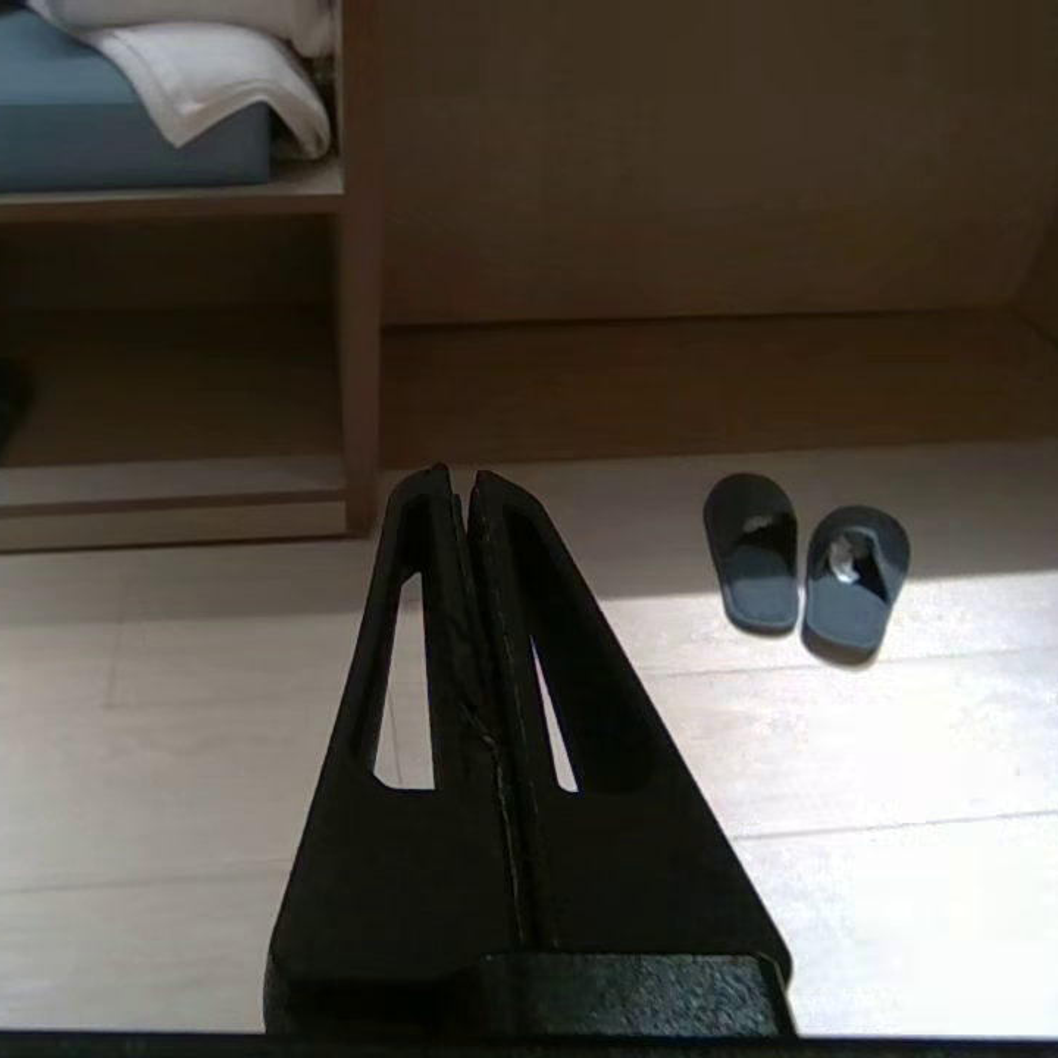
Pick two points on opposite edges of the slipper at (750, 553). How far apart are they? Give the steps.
Real size ≈ 9.8 cm
Edges: (711, 553), (795, 553)
Size in the image = 795 - 711 = 84 px
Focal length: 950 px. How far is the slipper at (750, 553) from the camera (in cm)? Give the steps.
Distance from the camera = focal length · real size / size in the image = 950 · 9.8 / 84 = 110.8 cm
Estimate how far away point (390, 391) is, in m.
1.42
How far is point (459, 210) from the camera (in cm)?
146.8
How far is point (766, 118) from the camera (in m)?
1.42
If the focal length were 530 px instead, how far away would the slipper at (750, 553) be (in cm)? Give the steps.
Distance from the camera = focal length · real size / size in the image = 530 · 9.8 / 84 = 61.8 cm
